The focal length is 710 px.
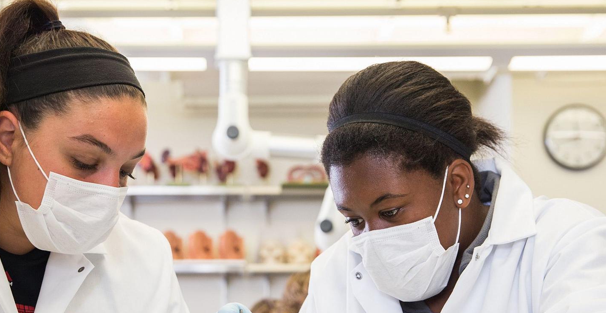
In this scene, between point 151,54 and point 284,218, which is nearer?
point 151,54

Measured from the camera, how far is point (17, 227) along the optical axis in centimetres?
162

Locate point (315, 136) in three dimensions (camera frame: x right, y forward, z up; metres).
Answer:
(0.10, 6.40, 0.18)

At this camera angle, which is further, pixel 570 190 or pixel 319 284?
pixel 570 190

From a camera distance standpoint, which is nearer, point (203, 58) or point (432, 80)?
point (432, 80)

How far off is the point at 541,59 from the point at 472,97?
2.78 metres

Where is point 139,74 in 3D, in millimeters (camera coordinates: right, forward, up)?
(-1005, 4328, 507)

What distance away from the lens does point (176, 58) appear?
12.8 ft

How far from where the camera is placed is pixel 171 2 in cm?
557

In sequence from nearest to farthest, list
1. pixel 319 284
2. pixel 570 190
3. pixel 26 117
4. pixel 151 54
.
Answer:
pixel 26 117 → pixel 319 284 → pixel 151 54 → pixel 570 190

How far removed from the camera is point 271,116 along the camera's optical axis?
674 cm

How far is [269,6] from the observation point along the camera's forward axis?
5.75 meters

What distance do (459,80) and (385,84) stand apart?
5.35 metres

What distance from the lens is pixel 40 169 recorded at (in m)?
1.56

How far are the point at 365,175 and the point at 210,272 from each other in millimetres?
4711

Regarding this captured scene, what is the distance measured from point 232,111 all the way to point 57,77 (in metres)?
2.24

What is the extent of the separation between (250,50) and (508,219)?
7.92 ft

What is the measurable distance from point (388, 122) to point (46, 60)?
79cm

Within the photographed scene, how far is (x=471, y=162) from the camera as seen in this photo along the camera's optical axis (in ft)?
6.01

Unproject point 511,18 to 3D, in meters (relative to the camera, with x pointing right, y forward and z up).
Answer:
(1.29, 4.64, 0.86)

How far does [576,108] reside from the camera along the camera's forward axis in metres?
6.03

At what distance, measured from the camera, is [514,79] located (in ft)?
19.9

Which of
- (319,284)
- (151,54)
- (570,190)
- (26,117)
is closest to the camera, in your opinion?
(26,117)
